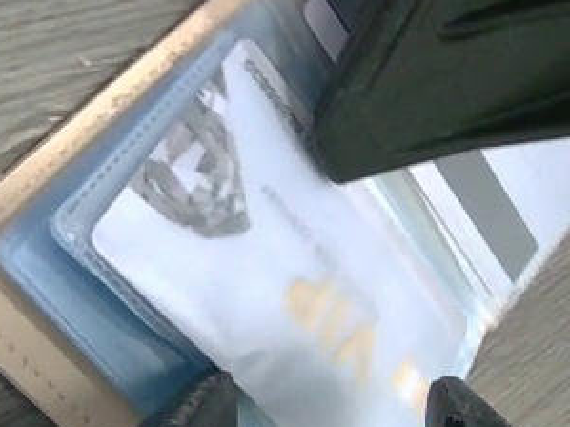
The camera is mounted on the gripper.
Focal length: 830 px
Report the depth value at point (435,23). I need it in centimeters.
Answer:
13.8 centimetres.
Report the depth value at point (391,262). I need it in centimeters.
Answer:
17.5 centimetres.
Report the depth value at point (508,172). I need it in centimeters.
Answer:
19.7 centimetres.
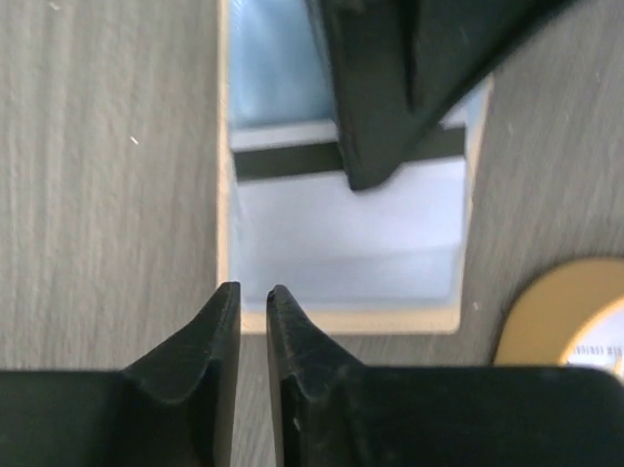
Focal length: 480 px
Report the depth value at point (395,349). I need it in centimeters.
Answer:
22.1 centimetres.
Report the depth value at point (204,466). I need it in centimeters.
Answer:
6.1 centimetres.
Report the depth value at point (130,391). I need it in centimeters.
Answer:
3.7 centimetres.
